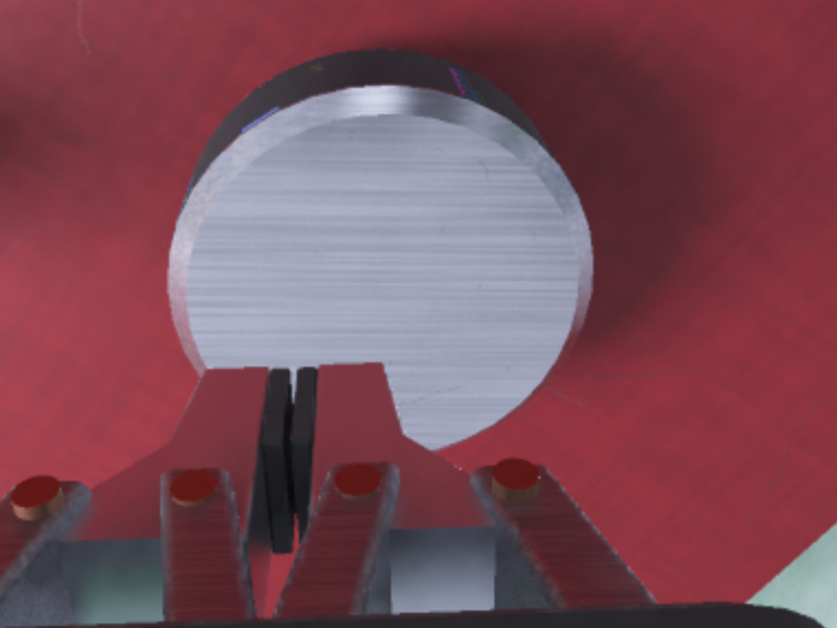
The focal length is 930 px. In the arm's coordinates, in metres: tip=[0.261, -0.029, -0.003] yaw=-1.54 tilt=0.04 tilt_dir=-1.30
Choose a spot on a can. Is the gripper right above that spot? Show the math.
Can: at (385, 240)
Spot straight below the gripper: (304, 209)
Error right in the image ≈ 0.015 m
Error up in the image ≈ -0.007 m
Image right, in the arm's axes = (cos(yaw), sin(yaw)) = (cos(-1.54), sin(-1.54)) = (0.031, -1.000)
Image up, in the arm's axes = (-sin(yaw), cos(yaw)) = (1.000, 0.031)
Move = error right × image right + error up × image up = 0.015 × (0.031, -1.000) + (-0.007) × (1.000, 0.031) = (-0.007, -0.015) m
Target = tip + move = (0.261, -0.029) + (-0.007, -0.015) = (0.254, -0.044) m
Distance to move = √((-0.007)² + (-0.015)²) = 0.017 m
Lined up (within 0.02 m)? 0.017 < 0.02, so yes
